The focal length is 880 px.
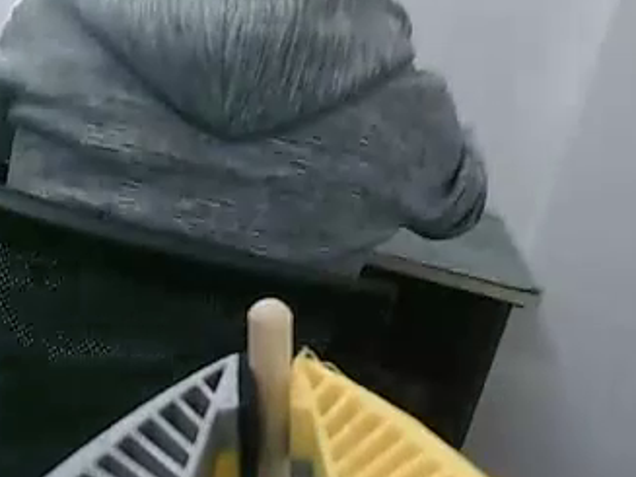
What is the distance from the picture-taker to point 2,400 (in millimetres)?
625

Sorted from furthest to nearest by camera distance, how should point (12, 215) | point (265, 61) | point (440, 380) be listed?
1. point (440, 380)
2. point (265, 61)
3. point (12, 215)

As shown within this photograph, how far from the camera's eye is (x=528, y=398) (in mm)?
1720

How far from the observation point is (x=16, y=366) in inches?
24.42

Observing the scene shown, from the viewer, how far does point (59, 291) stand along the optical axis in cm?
60.7

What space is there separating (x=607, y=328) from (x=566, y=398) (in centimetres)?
16.9

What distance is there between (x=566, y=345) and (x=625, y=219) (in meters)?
0.266

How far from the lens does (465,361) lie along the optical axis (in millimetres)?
1547

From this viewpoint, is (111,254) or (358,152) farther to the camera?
(358,152)

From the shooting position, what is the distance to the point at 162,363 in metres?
0.627

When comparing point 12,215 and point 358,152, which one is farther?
point 358,152

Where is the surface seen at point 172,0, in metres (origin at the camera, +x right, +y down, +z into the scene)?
(-0.111, -0.180, 0.667)

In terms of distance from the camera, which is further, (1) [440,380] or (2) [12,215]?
(1) [440,380]

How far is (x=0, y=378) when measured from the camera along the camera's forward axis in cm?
62.2

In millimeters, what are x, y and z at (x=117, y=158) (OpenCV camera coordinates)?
(-154, -61, 677)

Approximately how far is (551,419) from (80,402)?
3.960 ft

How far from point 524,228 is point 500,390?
0.327 metres

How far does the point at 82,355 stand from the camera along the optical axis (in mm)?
621

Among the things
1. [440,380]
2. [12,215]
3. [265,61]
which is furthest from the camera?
[440,380]

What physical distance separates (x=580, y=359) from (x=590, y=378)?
4.4 centimetres

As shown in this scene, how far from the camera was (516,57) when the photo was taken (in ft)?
5.596

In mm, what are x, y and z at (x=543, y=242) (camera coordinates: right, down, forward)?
(439, 7, 1729)

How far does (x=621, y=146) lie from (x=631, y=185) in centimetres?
7.9
